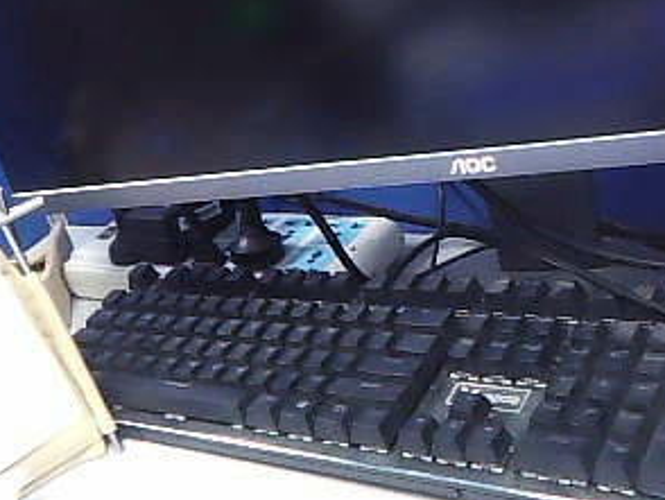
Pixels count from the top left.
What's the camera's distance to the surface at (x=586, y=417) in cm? 46.7 cm.
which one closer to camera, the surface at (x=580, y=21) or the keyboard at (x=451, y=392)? The surface at (x=580, y=21).
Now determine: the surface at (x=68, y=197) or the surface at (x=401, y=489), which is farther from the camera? The surface at (x=68, y=197).
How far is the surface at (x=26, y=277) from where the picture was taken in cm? 61.4 cm.
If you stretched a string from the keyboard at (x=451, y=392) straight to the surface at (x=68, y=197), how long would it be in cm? 26.7 cm.
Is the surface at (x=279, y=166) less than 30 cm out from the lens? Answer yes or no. No.
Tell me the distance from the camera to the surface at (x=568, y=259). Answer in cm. 59.8 cm.
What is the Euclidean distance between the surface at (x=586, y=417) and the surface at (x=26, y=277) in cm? 33.8 cm.
